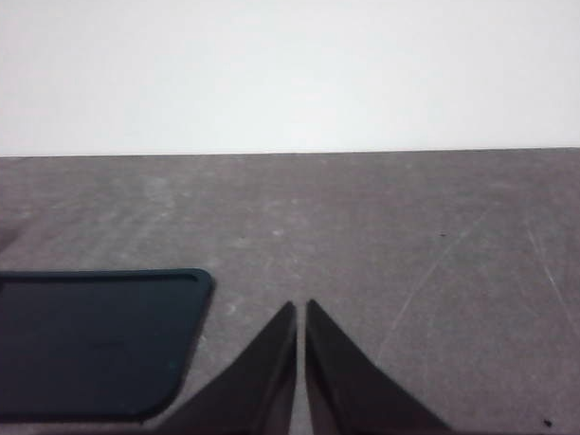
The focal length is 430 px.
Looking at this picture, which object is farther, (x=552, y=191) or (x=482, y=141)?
(x=482, y=141)

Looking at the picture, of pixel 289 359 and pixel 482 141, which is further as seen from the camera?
pixel 482 141

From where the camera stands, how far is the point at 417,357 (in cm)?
32.0

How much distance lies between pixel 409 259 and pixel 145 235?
0.976ft

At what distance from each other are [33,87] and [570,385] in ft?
2.646

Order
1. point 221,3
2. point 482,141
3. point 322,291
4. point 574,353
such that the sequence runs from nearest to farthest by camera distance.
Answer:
point 574,353, point 322,291, point 221,3, point 482,141

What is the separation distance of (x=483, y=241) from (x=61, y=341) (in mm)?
415

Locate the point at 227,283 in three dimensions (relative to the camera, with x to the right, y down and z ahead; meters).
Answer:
(-0.059, 0.063, 0.410)

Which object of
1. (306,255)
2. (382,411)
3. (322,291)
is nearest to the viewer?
(382,411)

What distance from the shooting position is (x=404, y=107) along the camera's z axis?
68.3 cm

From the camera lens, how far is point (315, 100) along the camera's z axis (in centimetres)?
68.7

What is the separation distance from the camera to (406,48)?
0.643 metres

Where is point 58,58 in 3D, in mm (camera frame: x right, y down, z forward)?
(-365, -251, 681)

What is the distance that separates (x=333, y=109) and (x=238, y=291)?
399 mm

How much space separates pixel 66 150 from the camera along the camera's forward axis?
2.469ft

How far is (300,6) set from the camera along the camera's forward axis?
0.625m

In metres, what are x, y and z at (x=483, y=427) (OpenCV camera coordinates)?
(0.121, 0.131, 0.267)

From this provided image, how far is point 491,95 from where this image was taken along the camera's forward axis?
2.186 ft

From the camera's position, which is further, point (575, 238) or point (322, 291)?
point (575, 238)

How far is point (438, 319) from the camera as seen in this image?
1.165 feet

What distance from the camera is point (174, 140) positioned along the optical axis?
732 mm

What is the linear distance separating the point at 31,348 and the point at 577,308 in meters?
0.447

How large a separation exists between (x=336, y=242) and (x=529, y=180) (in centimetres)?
32.5
